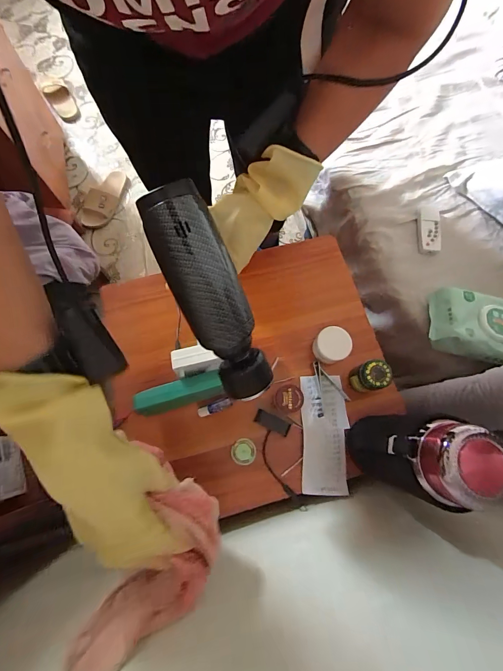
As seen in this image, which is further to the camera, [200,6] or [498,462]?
[498,462]

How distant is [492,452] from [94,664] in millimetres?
399

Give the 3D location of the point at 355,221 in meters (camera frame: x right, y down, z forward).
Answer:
(0.221, -0.245, 0.686)

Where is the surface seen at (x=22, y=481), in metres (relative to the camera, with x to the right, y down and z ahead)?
(-0.376, 0.237, 0.554)

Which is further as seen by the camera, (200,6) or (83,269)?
(83,269)

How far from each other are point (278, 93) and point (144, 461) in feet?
1.81

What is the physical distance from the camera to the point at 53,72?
54.32 inches

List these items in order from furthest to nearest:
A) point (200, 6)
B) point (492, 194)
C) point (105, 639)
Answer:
point (492, 194) > point (105, 639) > point (200, 6)

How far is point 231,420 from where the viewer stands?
52.0cm

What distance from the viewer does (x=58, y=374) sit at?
0.28 meters

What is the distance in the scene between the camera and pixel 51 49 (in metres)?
1.48

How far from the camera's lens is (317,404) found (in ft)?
1.73

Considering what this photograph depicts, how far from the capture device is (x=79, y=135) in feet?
4.19

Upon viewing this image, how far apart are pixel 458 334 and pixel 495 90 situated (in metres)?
0.69

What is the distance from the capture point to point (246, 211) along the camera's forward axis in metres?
0.35

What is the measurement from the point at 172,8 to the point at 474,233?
0.68 metres

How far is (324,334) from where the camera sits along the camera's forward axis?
20.29 inches

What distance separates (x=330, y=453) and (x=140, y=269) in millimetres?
896

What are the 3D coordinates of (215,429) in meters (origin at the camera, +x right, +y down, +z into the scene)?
(-0.055, 0.141, 0.517)

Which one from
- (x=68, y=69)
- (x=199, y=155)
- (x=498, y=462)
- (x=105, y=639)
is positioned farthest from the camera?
(x=68, y=69)

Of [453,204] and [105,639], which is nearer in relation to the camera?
[105,639]

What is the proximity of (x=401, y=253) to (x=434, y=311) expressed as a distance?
0.453 ft

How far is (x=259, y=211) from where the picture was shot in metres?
0.36
